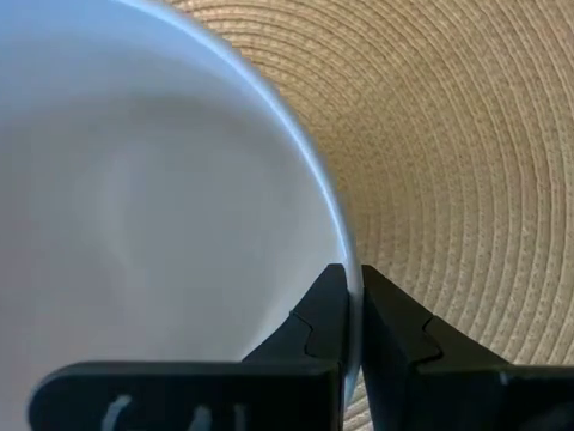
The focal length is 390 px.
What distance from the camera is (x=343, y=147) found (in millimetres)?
146

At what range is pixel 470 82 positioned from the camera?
0.13 metres

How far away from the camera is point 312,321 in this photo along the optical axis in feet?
0.23

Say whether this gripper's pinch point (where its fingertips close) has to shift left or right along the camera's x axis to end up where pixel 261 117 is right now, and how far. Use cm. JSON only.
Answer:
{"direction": "left", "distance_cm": 2.7}

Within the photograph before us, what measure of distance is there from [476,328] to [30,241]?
0.528 feet

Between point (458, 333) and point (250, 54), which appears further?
point (250, 54)

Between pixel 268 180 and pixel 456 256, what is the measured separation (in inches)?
2.89

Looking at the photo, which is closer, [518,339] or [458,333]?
[458,333]

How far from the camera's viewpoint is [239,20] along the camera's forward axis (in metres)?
0.15

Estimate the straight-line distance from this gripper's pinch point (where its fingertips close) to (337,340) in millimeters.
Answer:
46

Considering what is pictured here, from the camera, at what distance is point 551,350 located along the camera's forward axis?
0.426 ft

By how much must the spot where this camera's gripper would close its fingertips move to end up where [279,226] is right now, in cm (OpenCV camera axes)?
(-2.2, -1.7, 2.3)

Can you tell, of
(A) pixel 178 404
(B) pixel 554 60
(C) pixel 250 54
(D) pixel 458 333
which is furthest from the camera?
(C) pixel 250 54

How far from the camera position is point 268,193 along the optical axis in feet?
0.43

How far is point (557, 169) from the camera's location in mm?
124

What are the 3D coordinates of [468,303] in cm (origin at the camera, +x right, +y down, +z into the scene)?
(6.7, 3.3, 13.7)

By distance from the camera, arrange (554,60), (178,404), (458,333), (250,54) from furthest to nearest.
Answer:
(250,54) → (554,60) → (458,333) → (178,404)

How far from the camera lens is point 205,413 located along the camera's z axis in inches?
1.44

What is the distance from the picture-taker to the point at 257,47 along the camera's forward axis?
0.501ft

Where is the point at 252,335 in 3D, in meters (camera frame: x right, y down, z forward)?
(-0.012, 0.042, 0.138)

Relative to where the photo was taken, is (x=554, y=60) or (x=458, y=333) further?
(x=554, y=60)

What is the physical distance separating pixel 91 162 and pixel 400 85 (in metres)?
0.11

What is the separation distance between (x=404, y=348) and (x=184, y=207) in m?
0.10

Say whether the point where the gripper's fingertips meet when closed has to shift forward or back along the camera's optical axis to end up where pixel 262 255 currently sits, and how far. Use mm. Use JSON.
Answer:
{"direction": "forward", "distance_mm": 27}

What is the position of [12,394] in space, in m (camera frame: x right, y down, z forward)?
(-0.087, 0.057, 0.130)

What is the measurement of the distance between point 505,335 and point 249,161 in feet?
0.36

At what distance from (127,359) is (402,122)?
0.13m
